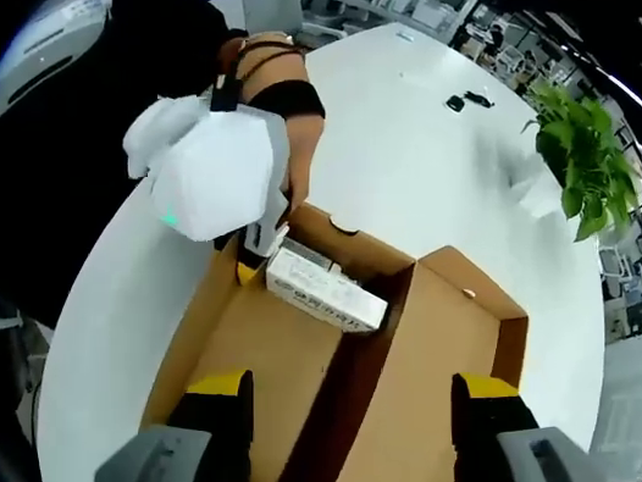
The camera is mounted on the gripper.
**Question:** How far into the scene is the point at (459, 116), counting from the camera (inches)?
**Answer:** 25.1

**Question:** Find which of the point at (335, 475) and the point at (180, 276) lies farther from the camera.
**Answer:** point at (180, 276)

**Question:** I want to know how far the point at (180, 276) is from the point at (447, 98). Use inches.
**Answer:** 34.4

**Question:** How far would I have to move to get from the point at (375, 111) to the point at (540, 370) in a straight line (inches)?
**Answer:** 25.9

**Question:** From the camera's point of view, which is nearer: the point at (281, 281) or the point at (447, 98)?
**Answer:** point at (281, 281)

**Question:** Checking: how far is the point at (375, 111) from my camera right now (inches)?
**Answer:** 20.2

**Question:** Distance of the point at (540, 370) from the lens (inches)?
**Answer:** 12.8

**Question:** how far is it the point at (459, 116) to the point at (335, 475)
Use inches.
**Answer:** 34.0

